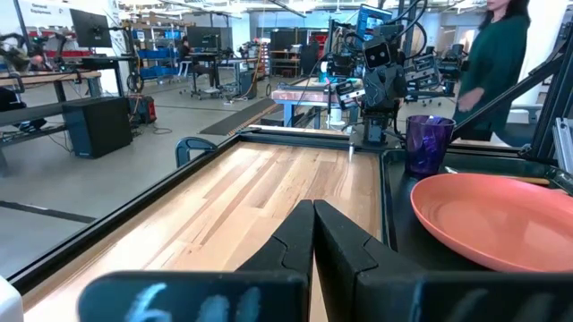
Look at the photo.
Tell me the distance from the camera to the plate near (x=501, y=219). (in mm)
440 millimetres, roughly.
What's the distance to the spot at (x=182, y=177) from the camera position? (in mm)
Approximately 574 millimetres.
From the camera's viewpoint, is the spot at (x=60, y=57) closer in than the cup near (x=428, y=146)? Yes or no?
No.
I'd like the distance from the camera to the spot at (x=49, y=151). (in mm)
It's about 3221 millimetres away.
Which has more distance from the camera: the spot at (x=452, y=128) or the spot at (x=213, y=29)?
The more distant is the spot at (x=213, y=29).
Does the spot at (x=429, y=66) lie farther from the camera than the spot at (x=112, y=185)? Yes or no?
No.
